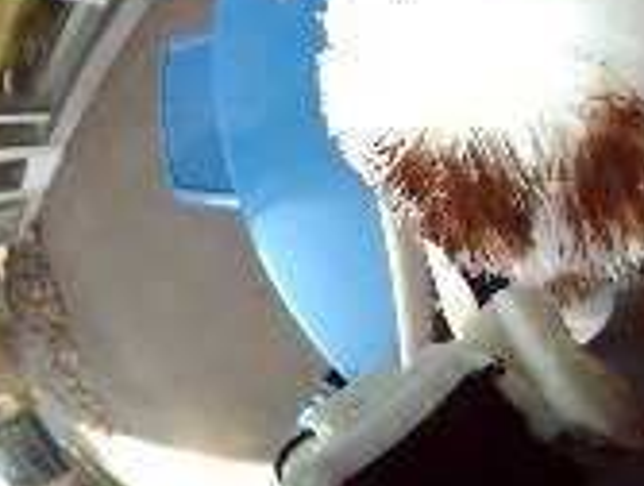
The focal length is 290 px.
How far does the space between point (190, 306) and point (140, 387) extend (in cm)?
179.7

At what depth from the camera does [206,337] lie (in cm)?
175.9

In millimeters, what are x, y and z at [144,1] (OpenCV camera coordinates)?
(-920, -1168, 975)

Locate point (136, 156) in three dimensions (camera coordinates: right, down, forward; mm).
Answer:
(-1084, -449, 1458)

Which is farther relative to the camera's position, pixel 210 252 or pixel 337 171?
pixel 210 252

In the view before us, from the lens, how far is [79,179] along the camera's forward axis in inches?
73.18

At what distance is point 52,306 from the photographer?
3129 millimetres

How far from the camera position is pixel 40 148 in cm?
157.8

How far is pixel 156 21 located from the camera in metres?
1.079

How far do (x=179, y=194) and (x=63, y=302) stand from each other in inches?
148.76

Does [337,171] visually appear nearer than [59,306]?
Yes

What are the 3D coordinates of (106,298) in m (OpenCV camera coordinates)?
(-1.859, 0.617, 2.254)

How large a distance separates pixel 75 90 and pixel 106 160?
513mm

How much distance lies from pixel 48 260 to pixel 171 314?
262.2 cm

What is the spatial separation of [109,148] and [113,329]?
1.775 metres

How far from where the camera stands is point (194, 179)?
2.453 ft

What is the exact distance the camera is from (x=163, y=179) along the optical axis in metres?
1.424

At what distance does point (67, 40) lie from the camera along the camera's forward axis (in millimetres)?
1041

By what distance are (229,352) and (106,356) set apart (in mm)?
2256

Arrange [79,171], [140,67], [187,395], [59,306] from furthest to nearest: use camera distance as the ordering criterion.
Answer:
[59,306]
[187,395]
[79,171]
[140,67]

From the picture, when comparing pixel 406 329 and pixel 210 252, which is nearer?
pixel 406 329

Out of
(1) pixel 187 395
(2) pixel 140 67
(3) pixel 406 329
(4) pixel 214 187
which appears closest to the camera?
(3) pixel 406 329

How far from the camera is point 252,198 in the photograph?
0.316 metres
